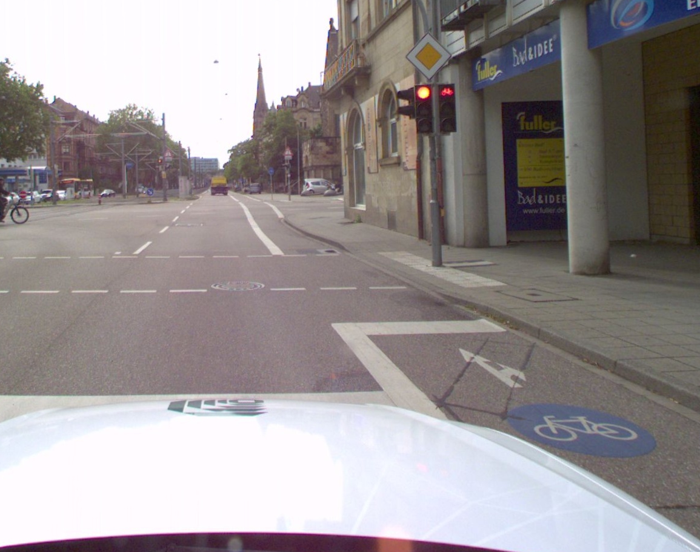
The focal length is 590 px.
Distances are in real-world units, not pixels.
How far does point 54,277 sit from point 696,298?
829 centimetres

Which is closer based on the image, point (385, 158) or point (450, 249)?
point (450, 249)

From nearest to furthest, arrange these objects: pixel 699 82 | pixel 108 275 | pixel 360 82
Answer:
pixel 108 275 < pixel 699 82 < pixel 360 82

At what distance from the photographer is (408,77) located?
1435 cm

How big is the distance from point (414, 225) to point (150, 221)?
1244cm

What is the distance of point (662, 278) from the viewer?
9118 mm

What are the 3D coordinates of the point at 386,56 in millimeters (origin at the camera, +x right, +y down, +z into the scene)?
(938, -5792, 15776)

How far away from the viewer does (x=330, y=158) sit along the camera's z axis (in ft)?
236

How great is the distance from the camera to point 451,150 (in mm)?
12950

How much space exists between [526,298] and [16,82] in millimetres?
72565

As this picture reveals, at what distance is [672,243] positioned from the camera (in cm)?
1306

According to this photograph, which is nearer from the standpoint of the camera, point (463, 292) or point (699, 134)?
point (463, 292)

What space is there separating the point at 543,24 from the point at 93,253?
949 centimetres

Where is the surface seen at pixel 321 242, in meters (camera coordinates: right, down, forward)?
(-0.84, -0.86, 15.46)

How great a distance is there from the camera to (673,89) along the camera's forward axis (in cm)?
1276

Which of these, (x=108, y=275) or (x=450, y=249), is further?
(x=450, y=249)

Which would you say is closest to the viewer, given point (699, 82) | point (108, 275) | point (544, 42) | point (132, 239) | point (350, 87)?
point (108, 275)

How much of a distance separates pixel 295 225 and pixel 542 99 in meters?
9.97

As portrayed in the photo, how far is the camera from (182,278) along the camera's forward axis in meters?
9.01

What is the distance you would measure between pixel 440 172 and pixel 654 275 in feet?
16.6

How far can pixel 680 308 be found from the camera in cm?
705

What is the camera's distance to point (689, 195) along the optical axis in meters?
12.8

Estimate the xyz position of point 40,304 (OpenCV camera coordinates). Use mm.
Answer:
(-3813, 405, 6756)
